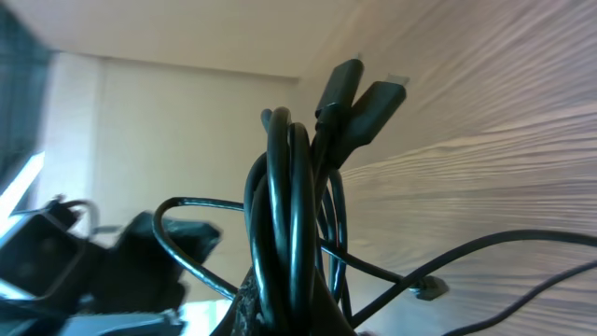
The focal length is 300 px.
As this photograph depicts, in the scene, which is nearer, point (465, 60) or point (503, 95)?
point (503, 95)

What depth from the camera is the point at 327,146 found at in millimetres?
99

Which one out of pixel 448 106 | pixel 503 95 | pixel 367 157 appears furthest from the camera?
pixel 367 157

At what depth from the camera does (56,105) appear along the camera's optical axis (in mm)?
916

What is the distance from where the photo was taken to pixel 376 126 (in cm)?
10.1

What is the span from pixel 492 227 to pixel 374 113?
0.35 metres

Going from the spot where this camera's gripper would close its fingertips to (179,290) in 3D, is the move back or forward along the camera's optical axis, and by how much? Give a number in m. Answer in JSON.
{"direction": "forward", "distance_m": 0.152}

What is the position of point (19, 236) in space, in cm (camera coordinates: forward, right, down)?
(18.2, -16.8, 4.3)

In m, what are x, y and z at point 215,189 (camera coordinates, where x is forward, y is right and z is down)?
(1.022, -0.270, 0.076)

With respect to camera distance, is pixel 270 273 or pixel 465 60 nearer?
pixel 270 273

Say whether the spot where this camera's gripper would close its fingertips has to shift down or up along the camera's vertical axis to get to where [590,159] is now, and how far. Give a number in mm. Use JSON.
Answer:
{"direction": "up", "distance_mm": 41}

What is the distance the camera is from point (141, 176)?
96.4cm

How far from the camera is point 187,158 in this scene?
39.89 inches

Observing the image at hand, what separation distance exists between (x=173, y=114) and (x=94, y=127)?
0.776ft

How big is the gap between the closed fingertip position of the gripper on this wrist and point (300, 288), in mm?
32

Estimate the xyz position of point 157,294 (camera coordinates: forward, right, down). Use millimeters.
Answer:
(234, -108, 100)

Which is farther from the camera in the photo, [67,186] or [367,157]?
[67,186]

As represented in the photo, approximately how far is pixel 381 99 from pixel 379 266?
56.6 centimetres

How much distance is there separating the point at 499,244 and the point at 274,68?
33.71 inches

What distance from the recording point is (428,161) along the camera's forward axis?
47.5 cm

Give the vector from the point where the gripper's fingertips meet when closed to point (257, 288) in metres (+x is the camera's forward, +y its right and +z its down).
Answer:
(-0.029, -0.008, -0.008)

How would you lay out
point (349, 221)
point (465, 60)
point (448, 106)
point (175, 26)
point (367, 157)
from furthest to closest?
point (175, 26), point (349, 221), point (367, 157), point (448, 106), point (465, 60)

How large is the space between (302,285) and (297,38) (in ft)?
2.87

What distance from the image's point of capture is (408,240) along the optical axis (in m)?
0.52

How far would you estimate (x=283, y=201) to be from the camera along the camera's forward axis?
2.81 inches

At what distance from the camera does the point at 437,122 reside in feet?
1.50

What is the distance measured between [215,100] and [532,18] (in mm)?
919
